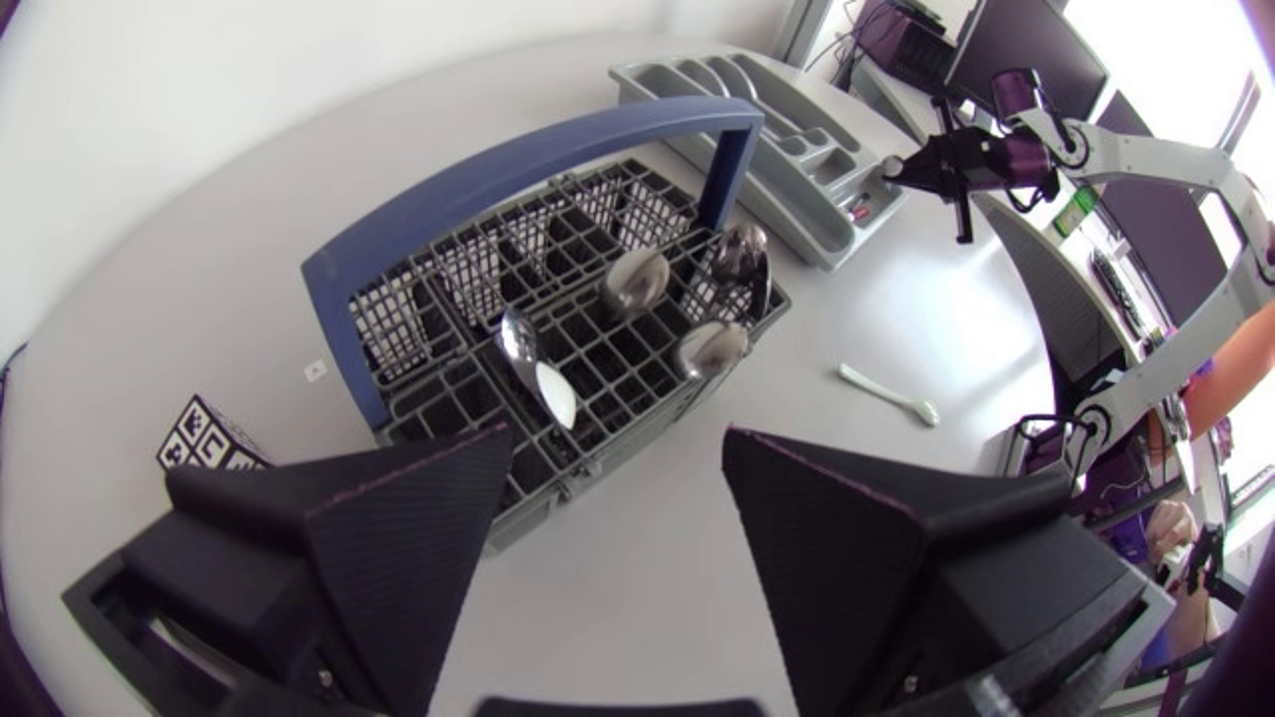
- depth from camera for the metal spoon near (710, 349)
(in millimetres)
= 208
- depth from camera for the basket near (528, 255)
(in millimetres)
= 235
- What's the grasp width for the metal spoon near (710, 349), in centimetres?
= 3.5
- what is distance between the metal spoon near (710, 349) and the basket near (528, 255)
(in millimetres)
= 106
